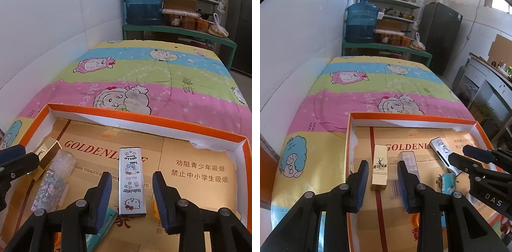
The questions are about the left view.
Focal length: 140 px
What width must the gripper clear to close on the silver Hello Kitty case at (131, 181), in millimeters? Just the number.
24
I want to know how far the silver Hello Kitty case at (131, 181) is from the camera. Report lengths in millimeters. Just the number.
137
